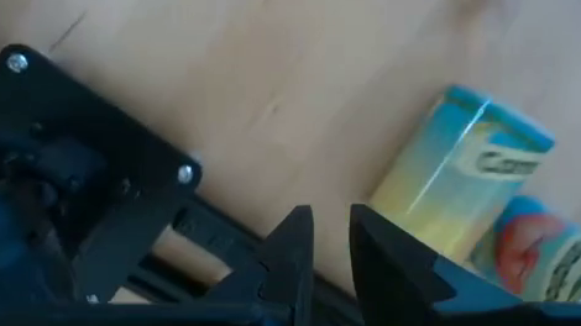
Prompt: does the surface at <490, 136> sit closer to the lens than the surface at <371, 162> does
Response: Yes.

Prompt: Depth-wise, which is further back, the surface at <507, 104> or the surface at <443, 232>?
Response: The surface at <507, 104>.

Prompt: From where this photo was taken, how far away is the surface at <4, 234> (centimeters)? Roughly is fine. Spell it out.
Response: Twelve centimetres.

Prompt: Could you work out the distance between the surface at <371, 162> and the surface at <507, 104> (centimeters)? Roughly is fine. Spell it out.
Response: Ten centimetres.

